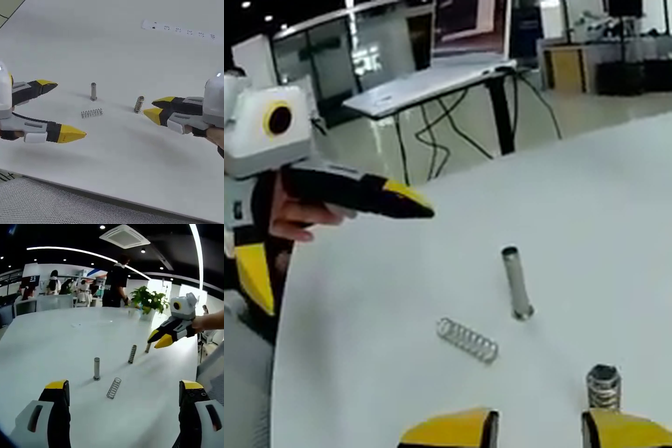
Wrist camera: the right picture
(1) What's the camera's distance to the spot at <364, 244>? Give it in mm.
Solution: 484 millimeters.
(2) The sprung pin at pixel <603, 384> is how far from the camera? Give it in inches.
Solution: 5.7 inches.
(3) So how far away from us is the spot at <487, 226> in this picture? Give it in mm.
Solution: 435 millimeters.
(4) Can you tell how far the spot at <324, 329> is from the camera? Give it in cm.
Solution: 33.0 centimeters.
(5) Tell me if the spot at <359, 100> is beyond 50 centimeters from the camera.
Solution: Yes.
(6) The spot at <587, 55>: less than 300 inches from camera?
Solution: Yes.
